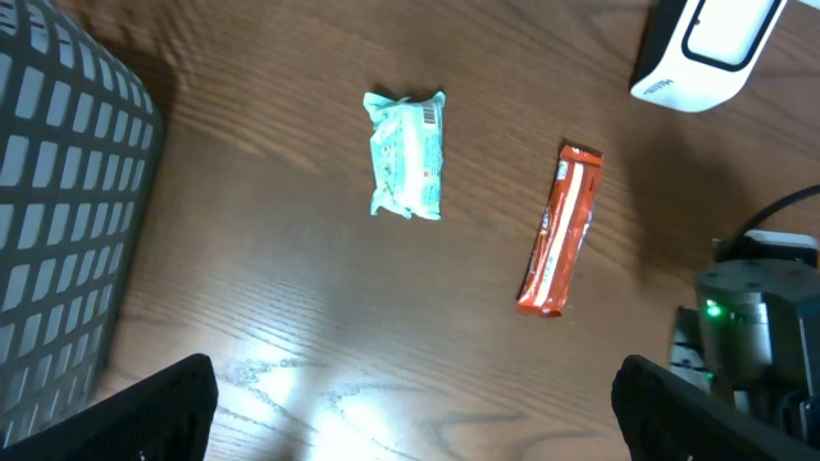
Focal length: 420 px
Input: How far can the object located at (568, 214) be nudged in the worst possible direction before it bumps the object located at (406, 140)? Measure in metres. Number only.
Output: 0.108
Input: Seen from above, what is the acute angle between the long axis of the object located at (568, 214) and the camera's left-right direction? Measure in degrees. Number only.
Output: 74
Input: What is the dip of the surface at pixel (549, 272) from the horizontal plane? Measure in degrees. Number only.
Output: 1
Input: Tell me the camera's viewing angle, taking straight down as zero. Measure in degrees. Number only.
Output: 6
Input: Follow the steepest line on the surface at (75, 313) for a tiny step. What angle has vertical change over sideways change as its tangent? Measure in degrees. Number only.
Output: 82
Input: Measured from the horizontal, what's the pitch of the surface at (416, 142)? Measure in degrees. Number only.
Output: 9
